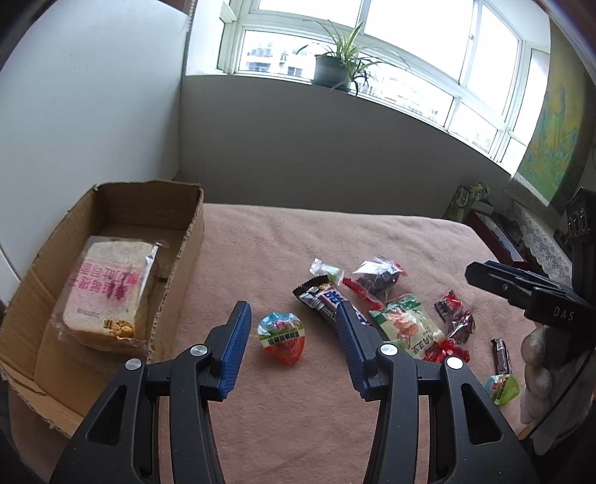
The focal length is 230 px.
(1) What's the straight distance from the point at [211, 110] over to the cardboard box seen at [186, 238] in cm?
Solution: 57.2 centimeters
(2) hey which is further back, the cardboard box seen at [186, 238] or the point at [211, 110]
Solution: the point at [211, 110]
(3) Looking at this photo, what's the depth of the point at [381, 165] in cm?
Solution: 72.5 centimeters
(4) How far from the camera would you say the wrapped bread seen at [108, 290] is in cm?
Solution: 13.9 centimeters
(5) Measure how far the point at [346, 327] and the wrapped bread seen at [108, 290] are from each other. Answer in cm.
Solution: 17.9 centimeters
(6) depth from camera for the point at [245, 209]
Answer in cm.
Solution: 32.3 centimeters
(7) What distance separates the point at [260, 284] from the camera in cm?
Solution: 23.4 centimeters
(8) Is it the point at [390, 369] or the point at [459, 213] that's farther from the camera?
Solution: the point at [459, 213]
